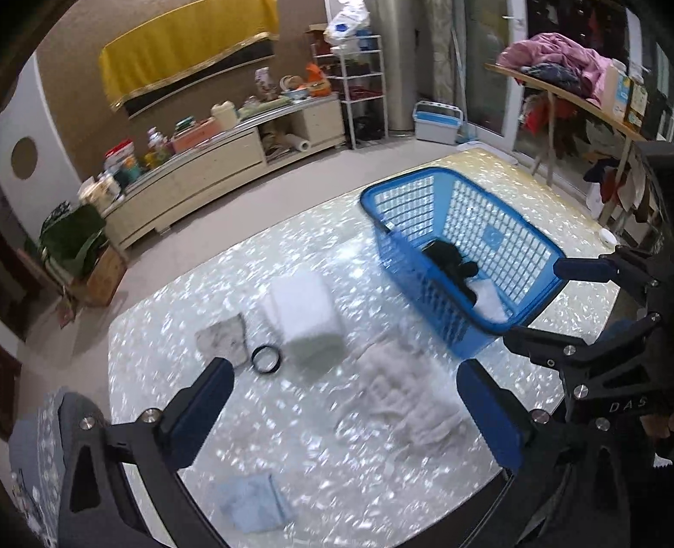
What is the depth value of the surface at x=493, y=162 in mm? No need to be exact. 617 millimeters.
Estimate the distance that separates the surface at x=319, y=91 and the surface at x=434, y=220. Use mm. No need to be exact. 1388 millimeters.
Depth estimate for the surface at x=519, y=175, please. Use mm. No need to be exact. 564 millimeters.
